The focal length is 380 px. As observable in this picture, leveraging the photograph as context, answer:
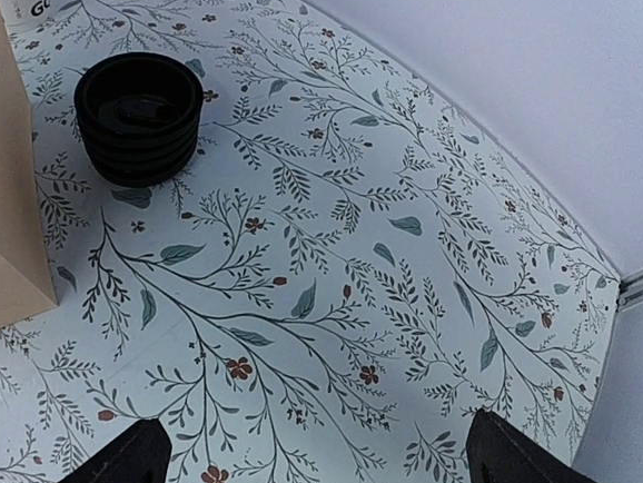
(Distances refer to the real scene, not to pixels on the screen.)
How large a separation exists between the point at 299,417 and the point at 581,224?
1.447 feet

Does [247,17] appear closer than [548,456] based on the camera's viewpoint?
No

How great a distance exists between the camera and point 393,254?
304 mm

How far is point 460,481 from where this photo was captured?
0.23 metres

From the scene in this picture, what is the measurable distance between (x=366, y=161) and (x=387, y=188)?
0.105ft

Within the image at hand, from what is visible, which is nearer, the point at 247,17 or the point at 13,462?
the point at 13,462

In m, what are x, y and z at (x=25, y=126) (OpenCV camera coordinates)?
(-0.243, -0.097, 0.236)

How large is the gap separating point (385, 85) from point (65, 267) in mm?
367

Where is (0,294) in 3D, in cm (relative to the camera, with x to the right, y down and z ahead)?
(-18.2, 2.9, 15.9)

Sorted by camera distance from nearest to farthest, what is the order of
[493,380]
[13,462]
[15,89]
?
1. [13,462]
2. [15,89]
3. [493,380]

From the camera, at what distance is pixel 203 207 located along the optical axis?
275mm

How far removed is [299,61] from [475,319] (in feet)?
1.03

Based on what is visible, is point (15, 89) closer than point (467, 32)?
Yes

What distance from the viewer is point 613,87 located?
1.002 feet

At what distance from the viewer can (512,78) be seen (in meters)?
0.38

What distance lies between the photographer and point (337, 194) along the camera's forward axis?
0.32m

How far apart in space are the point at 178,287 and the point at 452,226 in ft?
0.79

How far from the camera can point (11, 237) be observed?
15.8 centimetres

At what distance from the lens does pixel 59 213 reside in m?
0.24

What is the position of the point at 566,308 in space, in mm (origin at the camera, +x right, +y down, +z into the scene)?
(260, 70, 339)

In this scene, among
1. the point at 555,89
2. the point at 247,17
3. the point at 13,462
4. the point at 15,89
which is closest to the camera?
the point at 13,462

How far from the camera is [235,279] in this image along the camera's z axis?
258 millimetres

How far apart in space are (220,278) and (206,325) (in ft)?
0.11
